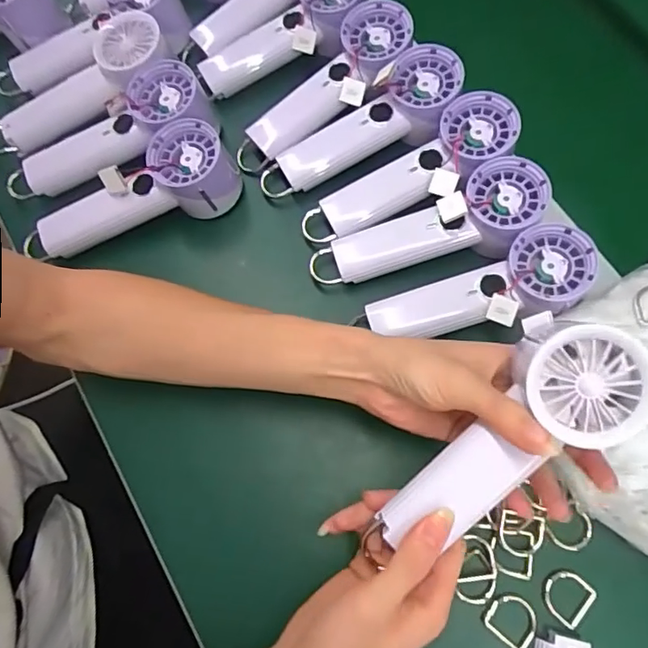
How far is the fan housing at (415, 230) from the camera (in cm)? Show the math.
Edge pixels: (317, 284), (543, 169)
Actual span ≈ 20.9 cm
Apparent span = sqrt((543 - 317)^2 + (284 - 169)^2) = 254 px
Focal length ≈ 530 px
Distance from the camera = focal length * actual span / apparent span = 530 * 20.9 / 254 = 43.6 cm
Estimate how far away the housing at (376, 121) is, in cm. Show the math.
Edge pixels: (271, 198), (452, 50)
Actual span ≈ 20.5 cm
Apparent span = sqrt((452 - 271)^2 + (198 - 50)^2) = 234 px
Distance from the camera = focal length * actual span / apparent span = 530 * 20.5 / 234 = 46.4 cm
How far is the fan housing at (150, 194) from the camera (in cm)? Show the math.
Edge pixels: (49, 258), (227, 150)
Actual span ≈ 18.1 cm
Apparent span = sqrt((227 - 49)^2 + (258 - 150)^2) = 208 px
Distance from the camera = focal length * actual span / apparent span = 530 * 18.1 / 208 = 46.1 cm
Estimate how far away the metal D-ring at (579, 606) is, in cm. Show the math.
Edge pixels: (543, 582), (588, 612)
Actual span ≈ 3.8 cm
Apparent span = sqrt((588 - 543)^2 + (612 - 582)^2) = 54 px
Distance from the camera = focal length * actual span / apparent span = 530 * 3.8 / 54 = 37.3 cm
